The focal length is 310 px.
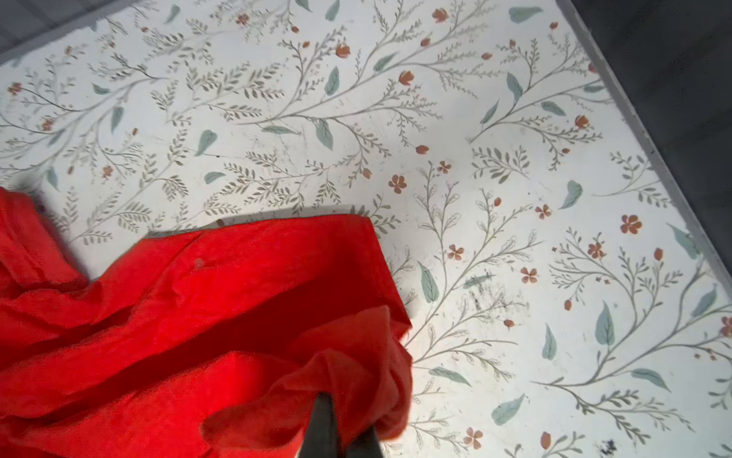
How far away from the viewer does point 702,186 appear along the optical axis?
1.021 feet

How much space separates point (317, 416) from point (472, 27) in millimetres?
359

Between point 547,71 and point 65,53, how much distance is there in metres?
0.550

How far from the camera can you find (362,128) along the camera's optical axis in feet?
1.017

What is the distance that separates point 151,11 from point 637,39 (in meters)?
0.529

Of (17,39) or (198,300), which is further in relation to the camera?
(17,39)

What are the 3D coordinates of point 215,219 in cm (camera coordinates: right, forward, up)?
(-15.5, 30.2, 0.9)

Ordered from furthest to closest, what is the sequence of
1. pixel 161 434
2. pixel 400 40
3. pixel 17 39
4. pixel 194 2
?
pixel 17 39 > pixel 194 2 > pixel 400 40 > pixel 161 434

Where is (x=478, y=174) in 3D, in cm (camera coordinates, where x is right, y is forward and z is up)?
(10.3, 29.5, 4.8)

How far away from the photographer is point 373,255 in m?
0.272

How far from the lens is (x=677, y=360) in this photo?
0.260m

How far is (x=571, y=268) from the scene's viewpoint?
0.276 metres

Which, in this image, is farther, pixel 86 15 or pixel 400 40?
pixel 86 15

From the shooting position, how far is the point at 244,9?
0.343m

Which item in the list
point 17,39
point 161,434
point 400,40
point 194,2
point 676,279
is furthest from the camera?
point 17,39

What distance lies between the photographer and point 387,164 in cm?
30.2

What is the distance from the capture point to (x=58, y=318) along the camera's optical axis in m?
0.273

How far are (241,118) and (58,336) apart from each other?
266 mm

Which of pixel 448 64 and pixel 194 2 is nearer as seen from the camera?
pixel 448 64

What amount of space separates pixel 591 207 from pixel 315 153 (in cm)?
25.4

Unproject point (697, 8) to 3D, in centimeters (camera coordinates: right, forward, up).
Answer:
(26.2, 26.6, 16.4)

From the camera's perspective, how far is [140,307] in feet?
0.868

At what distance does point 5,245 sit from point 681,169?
67.1cm
